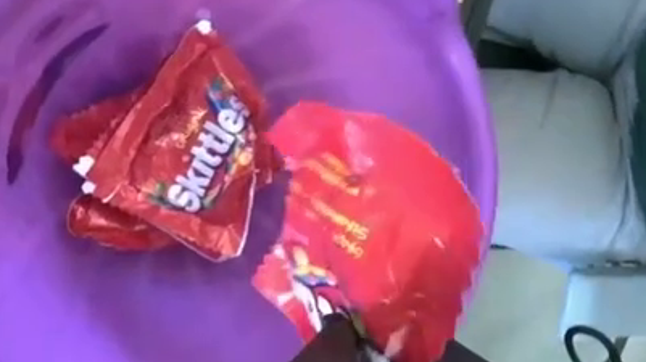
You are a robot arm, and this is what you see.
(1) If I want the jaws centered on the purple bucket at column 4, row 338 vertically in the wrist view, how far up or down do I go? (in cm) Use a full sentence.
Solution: From the hand camera's perspective, the purple bucket at column 4, row 338 is offset from the gripper centerline by 1.6 cm down.
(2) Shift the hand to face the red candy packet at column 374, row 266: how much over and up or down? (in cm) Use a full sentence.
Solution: To face the red candy packet at column 374, row 266 head-on, the hand should translate 0.2 cm to the left and 2.1 cm up.
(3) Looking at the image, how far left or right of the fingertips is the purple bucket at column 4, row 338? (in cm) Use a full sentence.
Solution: Measured sideways from the fingers, the position of the purple bucket at column 4, row 338 is 9.8 cm to the left.
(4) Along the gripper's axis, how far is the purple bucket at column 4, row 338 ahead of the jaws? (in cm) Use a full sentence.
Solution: The fingertips would draw even with the purple bucket at column 4, row 338 after a forward move of 2.6 cm.
